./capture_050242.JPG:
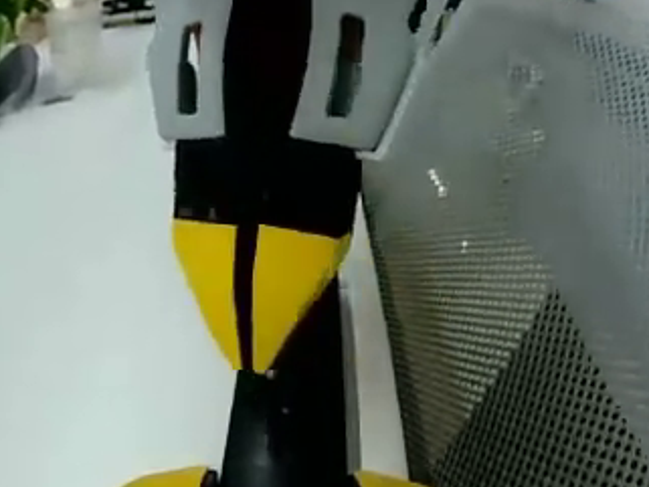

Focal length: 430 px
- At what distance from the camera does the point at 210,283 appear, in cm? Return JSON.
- {"result_cm": 11.5}
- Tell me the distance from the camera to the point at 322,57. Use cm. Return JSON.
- {"result_cm": 9.9}
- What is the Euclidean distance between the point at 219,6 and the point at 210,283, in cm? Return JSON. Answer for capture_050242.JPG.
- {"result_cm": 7.6}
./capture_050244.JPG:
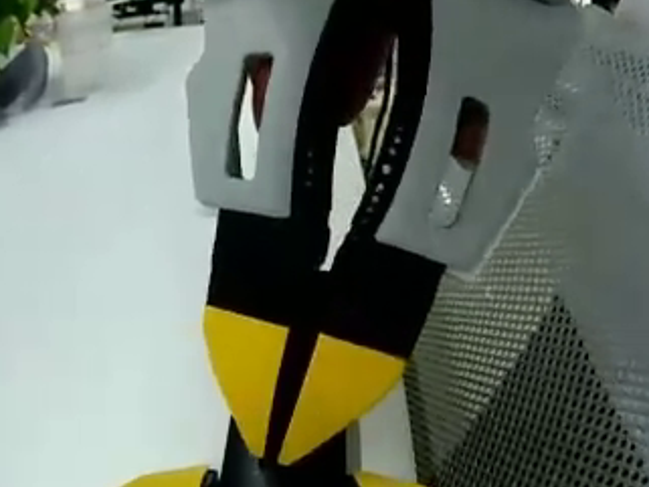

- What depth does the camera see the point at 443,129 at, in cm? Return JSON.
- {"result_cm": 8.2}
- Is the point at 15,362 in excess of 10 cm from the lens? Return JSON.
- {"result": true}
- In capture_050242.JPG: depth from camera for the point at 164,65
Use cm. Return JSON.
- {"result_cm": 10.6}
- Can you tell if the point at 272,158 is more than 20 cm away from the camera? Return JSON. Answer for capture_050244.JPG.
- {"result": false}
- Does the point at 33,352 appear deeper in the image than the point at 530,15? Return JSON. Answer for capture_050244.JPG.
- {"result": true}
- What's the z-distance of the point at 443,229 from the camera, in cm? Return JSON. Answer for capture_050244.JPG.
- {"result_cm": 8.6}
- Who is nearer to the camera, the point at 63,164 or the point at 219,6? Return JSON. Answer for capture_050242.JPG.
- {"result": "point at 219,6"}
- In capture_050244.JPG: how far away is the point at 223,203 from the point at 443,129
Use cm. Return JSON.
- {"result_cm": 4.8}
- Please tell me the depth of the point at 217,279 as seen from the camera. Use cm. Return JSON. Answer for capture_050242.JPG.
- {"result_cm": 11.4}
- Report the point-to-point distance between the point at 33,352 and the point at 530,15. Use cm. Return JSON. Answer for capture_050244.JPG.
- {"result_cm": 21.1}
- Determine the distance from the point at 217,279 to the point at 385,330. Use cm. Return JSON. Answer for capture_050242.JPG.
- {"result_cm": 9.4}
